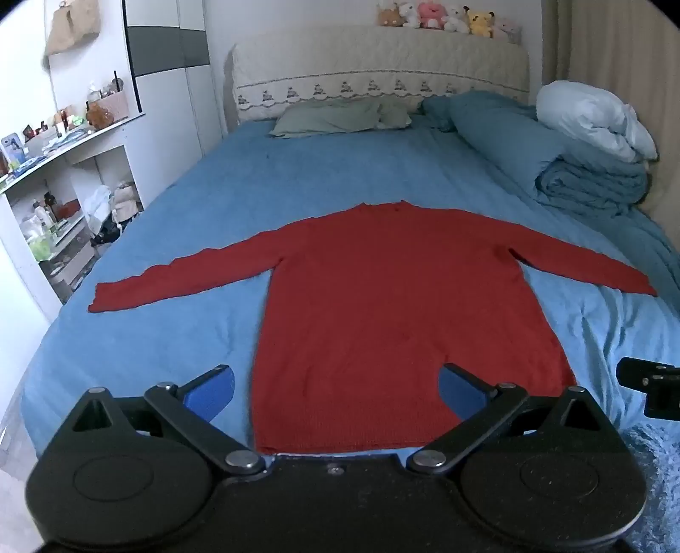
Which of pixel (392,265) and pixel (361,58) is at the front, depth-wise?
=> Pixel (392,265).
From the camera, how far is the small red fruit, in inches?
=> No small red fruit visible.
Give a pixel on a green pillow, and its distance along the optical axis in inches.
=> (335,116), 51.8 inches
Give the pixel coordinates of the quilted headboard.
=> (378,64)
Give me the depth of the long-sleeved sweater @ (395,306). In inches, please.
=> 18.0 inches.
How far is it from pixel (520,206) over to pixel (297,63), in inches?
=> 61.2 inches.
Quick one: how much further out is pixel (226,212) than the blue bedsheet @ (178,340), in inches?
=> 12.2 inches.
